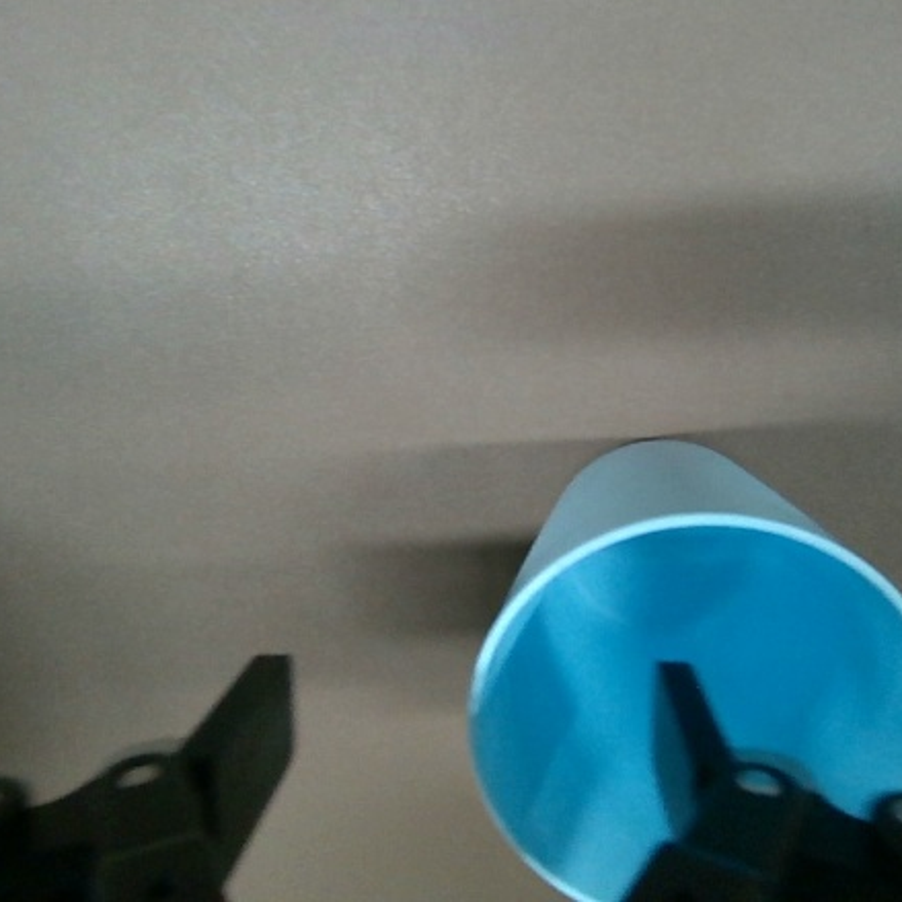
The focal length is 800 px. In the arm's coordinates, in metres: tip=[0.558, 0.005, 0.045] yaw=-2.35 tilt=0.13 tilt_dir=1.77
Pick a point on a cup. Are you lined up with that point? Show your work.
Cup: pixel (763, 625)
Going straight down, the gripper lands at: (498, 610)
Gap right in the picture ≈ 0.067 m
Gap up in the picture ≈ 0.005 m
Picture right, in the arm's axes = (cos(yaw), sin(yaw)) = (cos(-2.35), sin(-2.35)) = (-0.703, -0.711)
Picture up, in the arm's axes = (-sin(yaw), cos(yaw)) = (0.711, -0.703)
Move = gap right × picture right + gap up × picture up = 0.067 × (-0.703, -0.711) + 0.005 × (0.711, -0.703) = (-0.044, -0.051) m
New position = tip + move = (0.558, 0.005) + (-0.044, -0.051) = (0.514, -0.046) m
Distance to move = √((-0.044)² + (-0.051)²) = 0.067 m
Lined up (within 0.02 m)? 0.067 ≥ 0.02, so no
